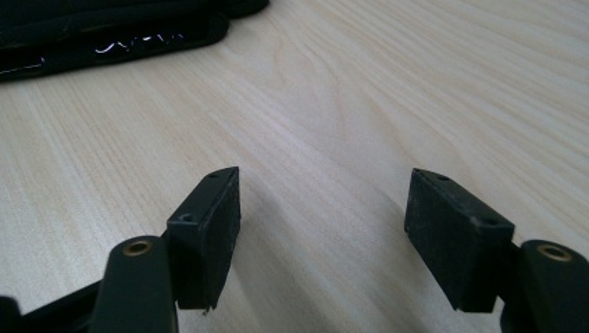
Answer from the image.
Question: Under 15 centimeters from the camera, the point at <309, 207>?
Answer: yes

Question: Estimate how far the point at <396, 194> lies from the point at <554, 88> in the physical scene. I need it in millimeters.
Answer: about 100 millimeters

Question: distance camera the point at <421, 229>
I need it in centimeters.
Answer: about 8.6 centimeters

